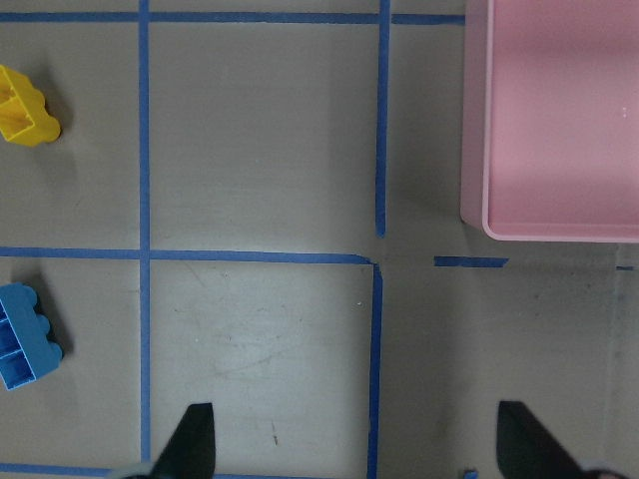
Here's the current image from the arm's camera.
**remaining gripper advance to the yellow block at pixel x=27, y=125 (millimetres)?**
About 290 mm

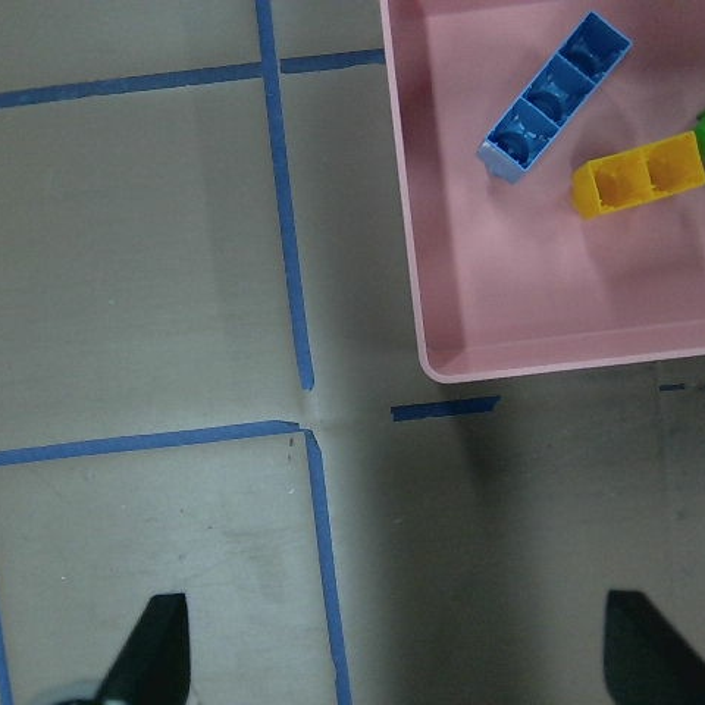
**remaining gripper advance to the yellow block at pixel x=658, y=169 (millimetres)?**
About 273 mm

